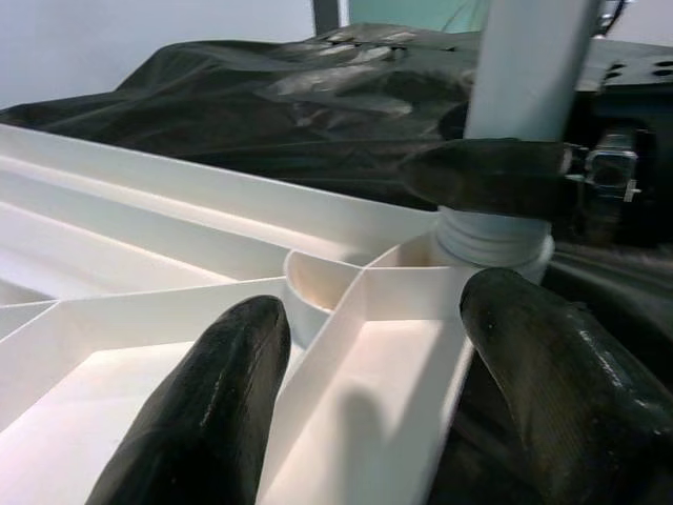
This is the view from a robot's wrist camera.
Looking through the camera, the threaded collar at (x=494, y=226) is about 18.0 cm away.
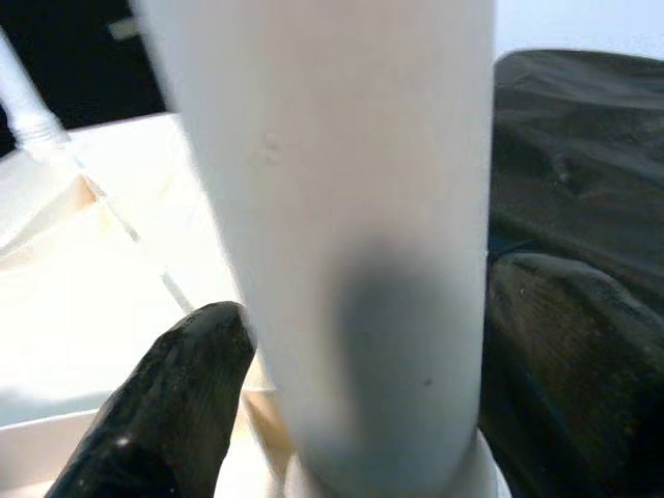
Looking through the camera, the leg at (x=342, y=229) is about 5.4 cm away.
